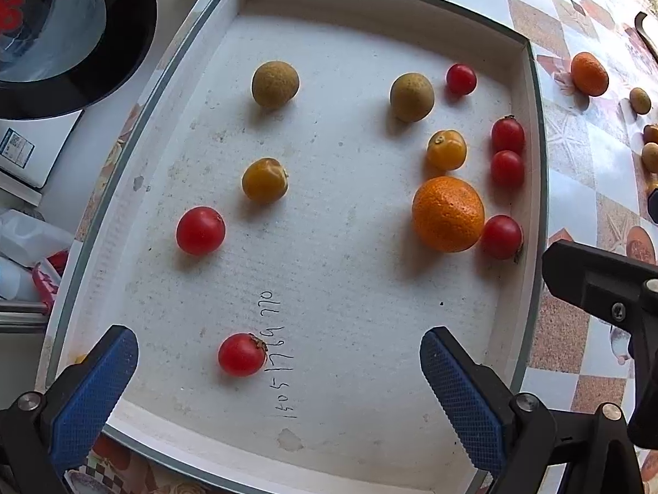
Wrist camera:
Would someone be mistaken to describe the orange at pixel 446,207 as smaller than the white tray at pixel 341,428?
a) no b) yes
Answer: a
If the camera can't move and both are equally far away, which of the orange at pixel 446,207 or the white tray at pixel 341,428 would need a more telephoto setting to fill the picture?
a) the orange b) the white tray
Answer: a
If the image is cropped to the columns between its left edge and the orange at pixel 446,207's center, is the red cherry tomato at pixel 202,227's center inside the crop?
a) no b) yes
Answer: b
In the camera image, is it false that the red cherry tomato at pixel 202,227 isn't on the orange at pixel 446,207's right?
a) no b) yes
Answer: a
